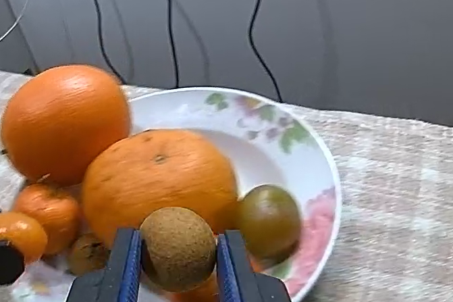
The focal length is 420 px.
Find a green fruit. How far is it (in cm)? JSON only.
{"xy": [269, 217], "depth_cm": 17.5}
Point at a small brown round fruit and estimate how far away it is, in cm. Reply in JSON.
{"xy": [179, 241], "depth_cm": 11.7}
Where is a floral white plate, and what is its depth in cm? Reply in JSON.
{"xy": [269, 146], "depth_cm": 23.3}
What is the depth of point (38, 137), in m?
0.200
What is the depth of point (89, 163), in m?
0.211
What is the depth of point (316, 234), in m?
0.176
